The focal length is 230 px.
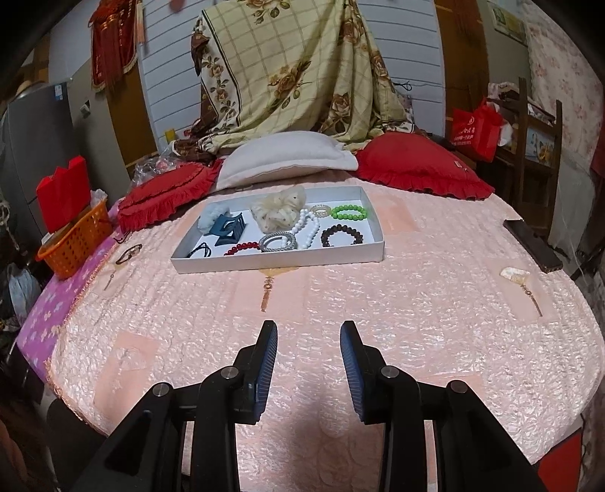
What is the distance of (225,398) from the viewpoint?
0.06m

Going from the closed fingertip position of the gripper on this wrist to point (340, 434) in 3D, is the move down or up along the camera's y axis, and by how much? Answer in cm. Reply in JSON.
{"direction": "down", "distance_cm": 10.5}

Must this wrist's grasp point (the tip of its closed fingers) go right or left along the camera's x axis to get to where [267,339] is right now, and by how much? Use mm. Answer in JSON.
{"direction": "left", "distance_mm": 18}

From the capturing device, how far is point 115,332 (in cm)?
26.9

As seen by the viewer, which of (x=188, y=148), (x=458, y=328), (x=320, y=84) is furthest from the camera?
(x=188, y=148)

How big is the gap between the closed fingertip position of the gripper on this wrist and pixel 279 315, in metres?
0.15

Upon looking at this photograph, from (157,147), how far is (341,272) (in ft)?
4.89

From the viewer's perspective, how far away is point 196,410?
0.06m

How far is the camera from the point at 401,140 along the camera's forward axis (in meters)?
0.55

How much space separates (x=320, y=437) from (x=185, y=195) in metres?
0.58

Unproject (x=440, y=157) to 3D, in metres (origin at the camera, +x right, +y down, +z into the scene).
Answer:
(0.343, -0.282, 0.468)

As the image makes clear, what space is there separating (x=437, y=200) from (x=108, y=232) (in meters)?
0.97

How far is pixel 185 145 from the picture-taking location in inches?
37.32

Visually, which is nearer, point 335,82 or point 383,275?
point 383,275

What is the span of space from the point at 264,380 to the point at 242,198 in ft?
1.52

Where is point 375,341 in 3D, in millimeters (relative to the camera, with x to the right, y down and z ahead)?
(74, 76, 228)

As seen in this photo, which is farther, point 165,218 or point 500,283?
point 165,218

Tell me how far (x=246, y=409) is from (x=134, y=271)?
1.507 ft

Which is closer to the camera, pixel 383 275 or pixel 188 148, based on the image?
pixel 383 275

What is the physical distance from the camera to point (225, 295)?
1.004 feet

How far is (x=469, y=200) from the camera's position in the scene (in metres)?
0.44

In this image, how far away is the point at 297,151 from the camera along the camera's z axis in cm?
53.6

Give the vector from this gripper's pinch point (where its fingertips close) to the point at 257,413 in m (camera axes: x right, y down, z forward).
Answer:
(-0.016, 0.010, -0.066)

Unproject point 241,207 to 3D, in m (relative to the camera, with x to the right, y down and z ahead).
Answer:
(-0.141, -0.136, 0.491)

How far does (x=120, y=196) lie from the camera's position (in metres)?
1.32

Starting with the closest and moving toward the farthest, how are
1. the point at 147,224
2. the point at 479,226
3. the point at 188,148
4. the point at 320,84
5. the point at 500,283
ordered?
the point at 500,283, the point at 479,226, the point at 147,224, the point at 320,84, the point at 188,148

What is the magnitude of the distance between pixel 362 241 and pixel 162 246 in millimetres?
400
